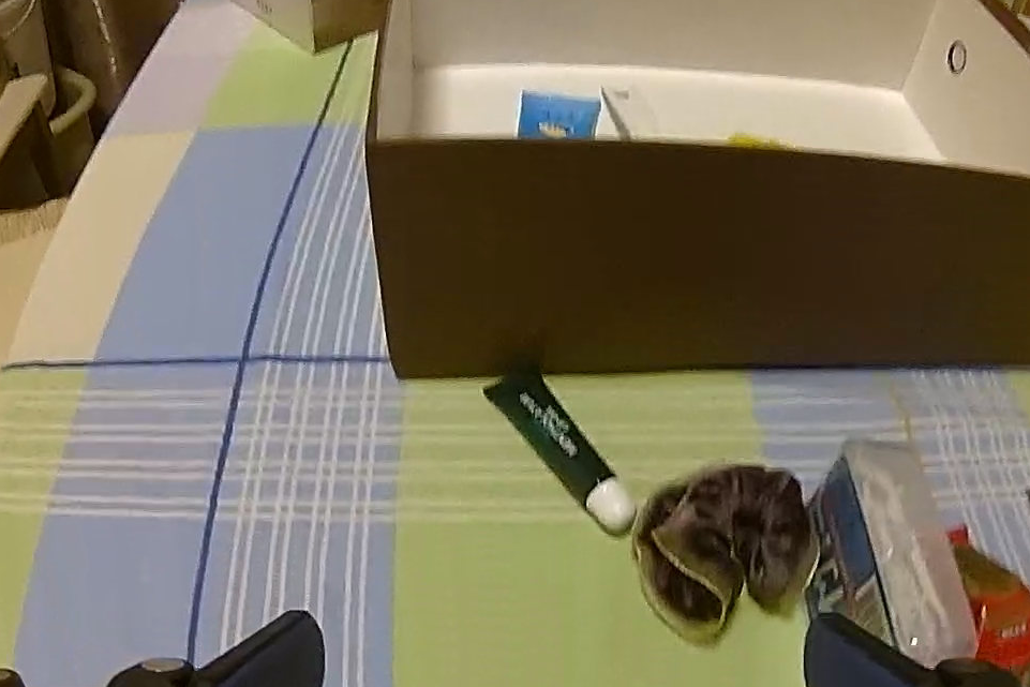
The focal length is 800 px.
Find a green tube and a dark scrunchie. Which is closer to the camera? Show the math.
Green tube: at (554, 436), depth: about 30.4 cm
Dark scrunchie: at (719, 550), depth: about 25.3 cm
Depths: 25.3 < 30.4
Answer: dark scrunchie
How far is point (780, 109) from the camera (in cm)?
46.3
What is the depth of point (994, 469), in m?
0.324
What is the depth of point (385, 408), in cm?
31.7
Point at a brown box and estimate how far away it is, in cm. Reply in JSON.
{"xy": [743, 259], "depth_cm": 28.4}
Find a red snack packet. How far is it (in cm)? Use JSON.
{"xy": [1010, 614], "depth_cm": 24.8}
